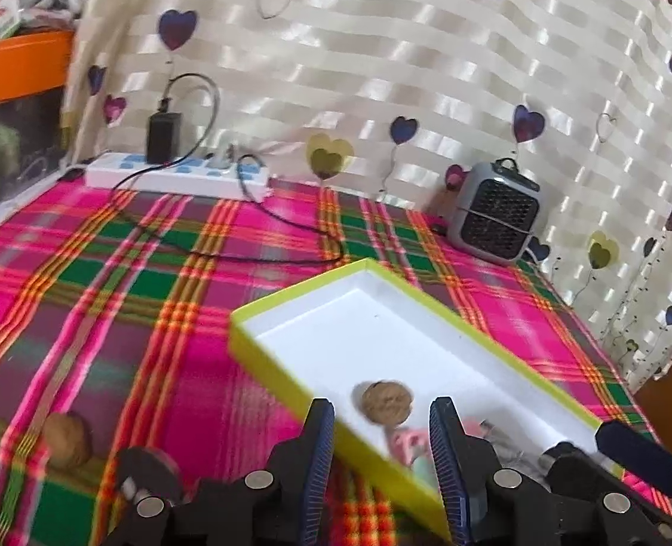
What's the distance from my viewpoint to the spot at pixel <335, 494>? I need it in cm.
17.5 centimetres
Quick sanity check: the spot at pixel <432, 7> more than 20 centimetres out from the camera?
yep
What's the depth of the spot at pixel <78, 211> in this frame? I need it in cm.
35.2 centimetres
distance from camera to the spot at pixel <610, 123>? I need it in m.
0.435 metres
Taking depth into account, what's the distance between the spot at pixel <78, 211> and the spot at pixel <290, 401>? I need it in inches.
13.7 inches
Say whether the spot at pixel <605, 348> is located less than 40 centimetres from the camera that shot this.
nope
